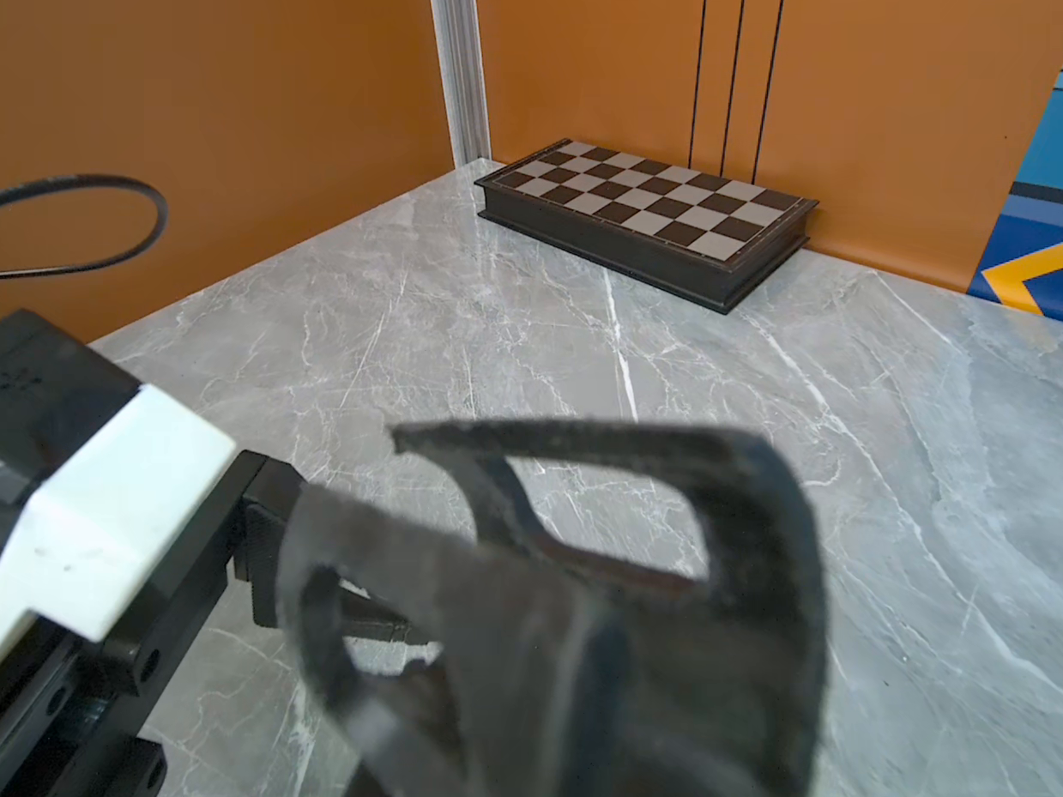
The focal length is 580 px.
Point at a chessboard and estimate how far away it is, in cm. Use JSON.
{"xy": [685, 229], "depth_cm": 52.0}
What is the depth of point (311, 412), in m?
0.440
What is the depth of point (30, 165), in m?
0.505
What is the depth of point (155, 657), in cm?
15.2
